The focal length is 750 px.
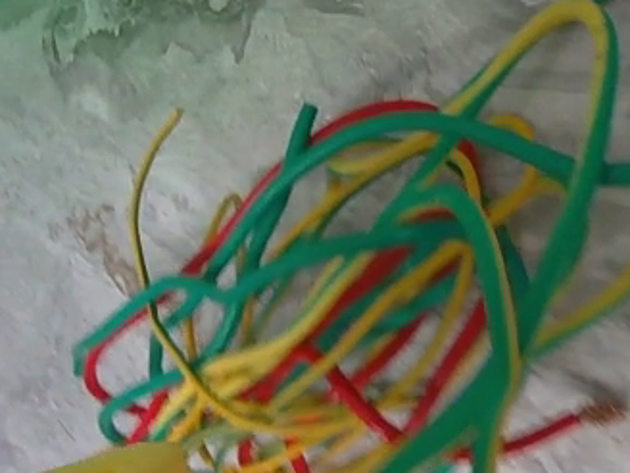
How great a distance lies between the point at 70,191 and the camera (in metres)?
0.245

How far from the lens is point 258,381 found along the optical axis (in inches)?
5.47

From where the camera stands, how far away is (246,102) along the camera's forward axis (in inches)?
7.08

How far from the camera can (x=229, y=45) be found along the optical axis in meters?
0.183

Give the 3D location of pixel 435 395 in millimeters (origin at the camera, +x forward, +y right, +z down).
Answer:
(138, 22, 29)

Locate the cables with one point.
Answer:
[394, 333]

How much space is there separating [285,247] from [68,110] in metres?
0.112

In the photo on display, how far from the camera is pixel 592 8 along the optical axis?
113 millimetres

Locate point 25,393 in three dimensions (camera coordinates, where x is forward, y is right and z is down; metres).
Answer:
(0.278, -0.099, 0.054)

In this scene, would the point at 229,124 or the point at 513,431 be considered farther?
the point at 229,124

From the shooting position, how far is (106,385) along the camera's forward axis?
0.237 metres

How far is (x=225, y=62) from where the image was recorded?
0.184m

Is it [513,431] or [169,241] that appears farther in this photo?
[169,241]

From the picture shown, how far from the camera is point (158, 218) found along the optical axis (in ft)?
0.690

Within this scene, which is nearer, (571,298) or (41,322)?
(571,298)

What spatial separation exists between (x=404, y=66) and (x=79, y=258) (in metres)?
0.138

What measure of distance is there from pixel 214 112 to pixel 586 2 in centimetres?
10.1
